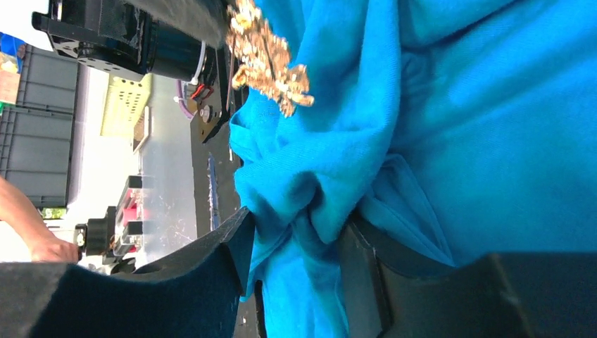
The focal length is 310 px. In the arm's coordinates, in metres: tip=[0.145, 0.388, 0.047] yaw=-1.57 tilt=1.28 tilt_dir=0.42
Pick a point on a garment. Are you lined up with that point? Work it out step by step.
Garment: pixel (442, 140)
Where the gripper would land if it went straight down: (330, 210)
Error right in the picture ≈ 0.068 m
Error up in the picture ≈ 0.022 m
Picture right, in the arm's axes = (cos(yaw), sin(yaw)) = (cos(-1.57), sin(-1.57)) = (0.001, -1.000)
Picture up, in the arm's axes = (-sin(yaw), cos(yaw)) = (1.000, 0.001)
Move = error right · picture right + error up · picture up = 0.068 · (0.001, -1.000) + 0.022 · (1.000, 0.001) = (0.022, -0.068) m
Target = tip + move = (0.145, 0.388) + (0.022, -0.068) = (0.167, 0.320) m
Length of the move = √(0.022² + (-0.068)²) = 0.071 m
Lined up (within 0.02 m)? 0.071 ≥ 0.02, so no
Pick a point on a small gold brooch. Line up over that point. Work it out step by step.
Small gold brooch: pixel (260, 48)
Where the gripper would land if it went straight down: (330, 210)
Error right in the picture ≈ 0.060 m (measured in the arm's xy plane; from this camera angle, the point appears left of the landing spot)
Error up in the picture ≈ 0.037 m
Picture right, in the arm's axes = (cos(yaw), sin(yaw)) = (cos(-1.57), sin(-1.57)) = (0.001, -1.000)
Picture up, in the arm's axes = (-sin(yaw), cos(yaw)) = (1.000, 0.001)
Move = error right · picture right + error up · picture up = 0.060 · (0.001, -1.000) + 0.037 · (1.000, 0.001) = (0.037, -0.060) m
Target = tip + move = (0.145, 0.388) + (0.037, -0.060) = (0.182, 0.328) m
Length of the move = √(0.037² + (-0.060)²) = 0.070 m
Lined up to begin with (within 0.02 m)? 0.070 ≥ 0.02, so no
